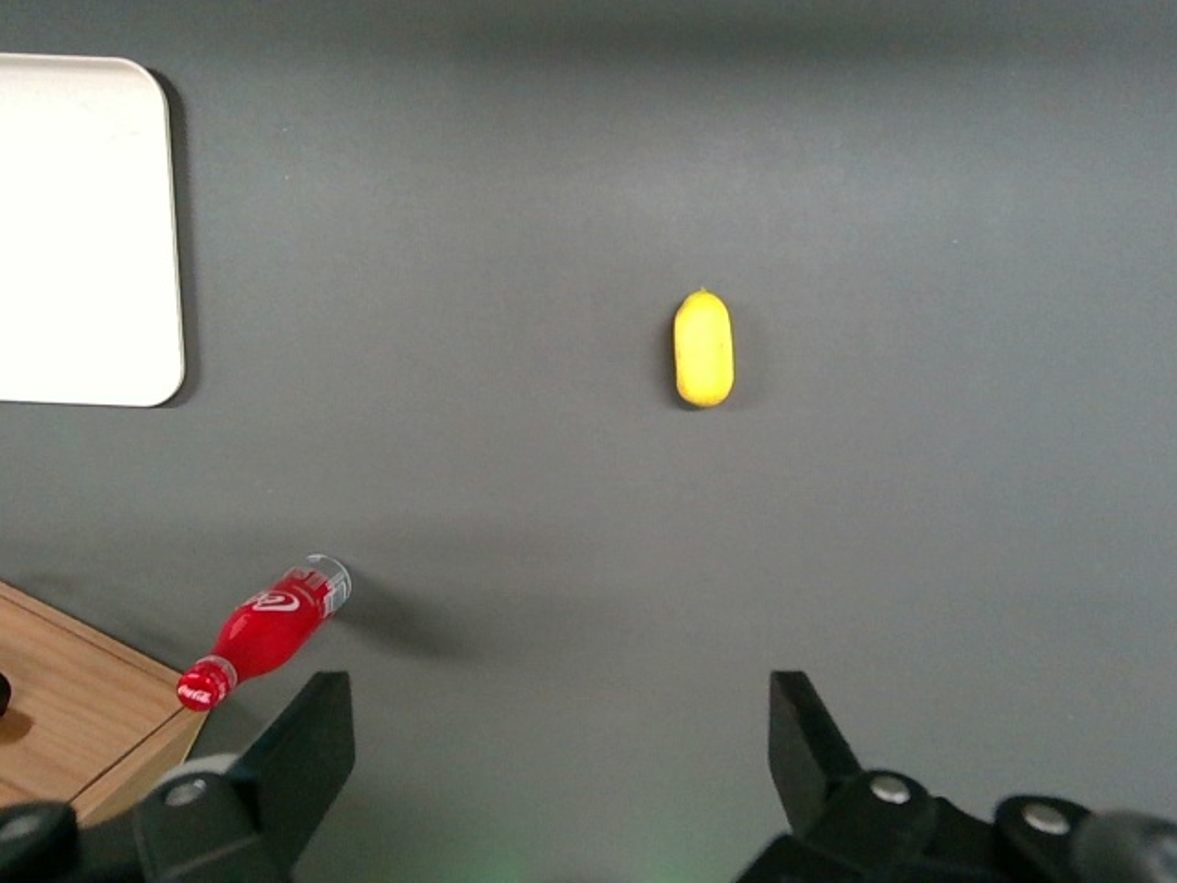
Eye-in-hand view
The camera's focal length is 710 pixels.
| the bottle at (x=267, y=630) measured width | 2.0 in |
| the bottle at (x=267, y=630) depth | 19.7 in |
